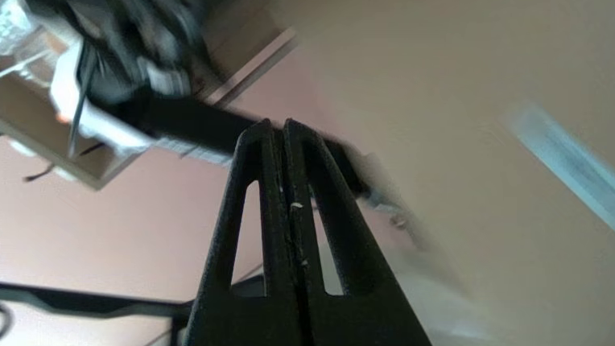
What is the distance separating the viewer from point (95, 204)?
1.203m

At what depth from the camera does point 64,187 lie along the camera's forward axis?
3.805ft

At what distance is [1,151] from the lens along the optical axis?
1079 mm

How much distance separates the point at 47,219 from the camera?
1186 millimetres

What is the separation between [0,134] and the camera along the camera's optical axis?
3.480 feet

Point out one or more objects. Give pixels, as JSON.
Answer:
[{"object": "lid", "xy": [523, 7]}]

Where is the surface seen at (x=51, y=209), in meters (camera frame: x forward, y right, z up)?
(1.175, -0.611, -0.088)

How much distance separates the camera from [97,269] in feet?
4.223

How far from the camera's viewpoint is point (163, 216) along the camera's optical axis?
1266 millimetres

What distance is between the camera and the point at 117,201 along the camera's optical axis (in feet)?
3.985
